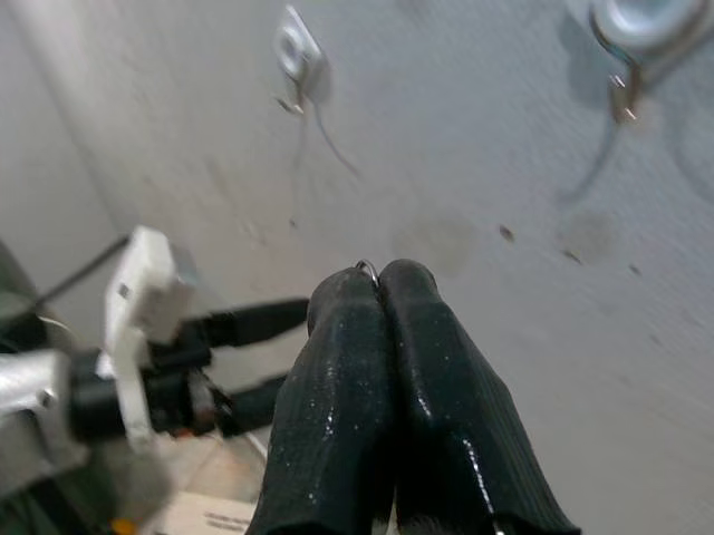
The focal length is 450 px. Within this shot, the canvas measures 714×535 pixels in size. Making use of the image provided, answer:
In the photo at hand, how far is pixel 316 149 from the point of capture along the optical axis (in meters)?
0.340

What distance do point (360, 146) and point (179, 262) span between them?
138 mm

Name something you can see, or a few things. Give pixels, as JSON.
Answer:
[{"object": "key ring", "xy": [368, 268]}]

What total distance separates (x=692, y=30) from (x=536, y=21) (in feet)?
0.173

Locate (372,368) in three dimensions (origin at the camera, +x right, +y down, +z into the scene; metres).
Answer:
(0.002, 0.015, 0.063)

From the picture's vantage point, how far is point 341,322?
7.0 centimetres

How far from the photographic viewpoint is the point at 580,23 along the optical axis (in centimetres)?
15.7

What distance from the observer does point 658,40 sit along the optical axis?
141mm

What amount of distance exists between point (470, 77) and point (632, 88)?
0.232 ft

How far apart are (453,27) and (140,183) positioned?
91.4 cm

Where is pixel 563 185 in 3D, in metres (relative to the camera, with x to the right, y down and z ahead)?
(0.089, -0.032, 0.192)

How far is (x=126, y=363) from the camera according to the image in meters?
0.224

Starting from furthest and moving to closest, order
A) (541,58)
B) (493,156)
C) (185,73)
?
(185,73), (493,156), (541,58)

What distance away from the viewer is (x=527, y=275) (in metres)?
0.231

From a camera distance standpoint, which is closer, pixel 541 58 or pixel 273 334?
pixel 541 58

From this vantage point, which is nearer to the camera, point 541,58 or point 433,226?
point 541,58

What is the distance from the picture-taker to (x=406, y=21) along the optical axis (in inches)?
8.64

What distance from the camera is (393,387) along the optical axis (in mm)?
63
